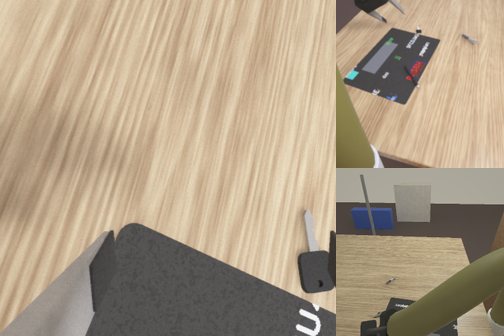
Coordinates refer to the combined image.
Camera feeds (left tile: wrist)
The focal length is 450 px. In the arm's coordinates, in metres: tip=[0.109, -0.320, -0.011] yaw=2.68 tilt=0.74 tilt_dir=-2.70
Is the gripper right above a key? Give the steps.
Key: at (313, 261)
Going straight down, the gripper lands at: (162, 260)
Gap right in the picture ≈ 0.089 m
Gap up in the picture ≈ 0.004 m
Picture right, in the arm's axes = (cos(yaw), sin(yaw)) = (cos(2.68), sin(2.68)) = (-0.895, 0.445)
Picture up, in the arm's axes = (-sin(yaw), cos(yaw)) = (-0.445, -0.895)
Move = gap right × picture right + gap up × picture up = 0.089 × (-0.895, 0.445) + 0.004 × (-0.445, -0.895) = (-0.081, 0.036) m
New position = tip + move = (0.109, -0.320) + (-0.081, 0.036) = (0.028, -0.284) m
Distance to move = √((-0.081)² + 0.036²) = 0.089 m
Lined up (within 0.02 m)? 0.089 ≥ 0.02, so no
